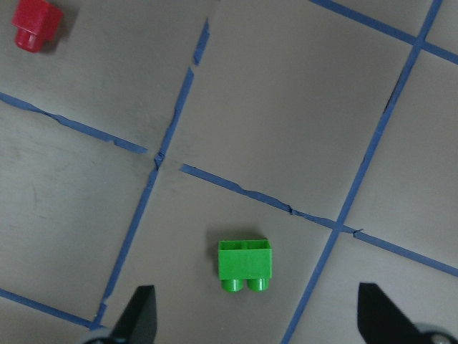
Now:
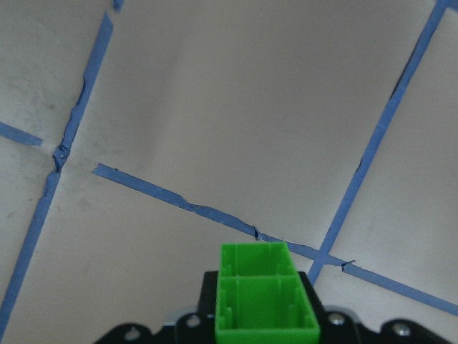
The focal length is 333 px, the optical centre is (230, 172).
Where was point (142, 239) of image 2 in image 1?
[212, 215]
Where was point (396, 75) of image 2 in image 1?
[386, 97]
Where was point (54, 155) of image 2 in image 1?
[154, 159]
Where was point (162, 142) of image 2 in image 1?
[225, 148]
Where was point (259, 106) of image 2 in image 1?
[290, 122]
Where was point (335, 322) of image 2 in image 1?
on the gripper
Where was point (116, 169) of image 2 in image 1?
[194, 167]
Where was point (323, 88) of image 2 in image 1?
[335, 108]
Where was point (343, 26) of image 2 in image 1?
[347, 65]
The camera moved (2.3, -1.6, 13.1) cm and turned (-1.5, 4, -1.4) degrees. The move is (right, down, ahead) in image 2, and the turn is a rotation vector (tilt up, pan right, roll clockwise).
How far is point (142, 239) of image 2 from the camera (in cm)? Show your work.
In image 1: (212, 215)
Lens distortion: small
With the camera's turn undone = (212, 215) rotated by (1.5, -4, 1.4) degrees = (188, 206)
Parallax in x = 188 - 142 = 46 px
Pixels from centre = 188 - 230 = -42 px
Depth = (focal length * move right - pixels from centre * move ahead) / parallax = (333 * 2.3 - (-42) * 13.1) / 46 = (765.9 - (-550.2)) / 46 = 1316.1 / 46 = 28.6 cm
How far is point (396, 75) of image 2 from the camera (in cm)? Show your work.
In image 1: (386, 97)
Lens distortion: small
With the camera's turn undone = (386, 97) rotated by (1.5, -4, 1.4) degrees = (361, 94)
Parallax in x = 361 - 396 = -35 px
Pixels from centre = 361 - 230 = 131 px
Depth = (focal length * move right - pixels from centre * move ahead) / parallax = (333 * 2.3 - 131 * 13.1) / (-35) = (765.9 - 1716.1) / (-35) = -950.2 / (-35) = 27.1 cm
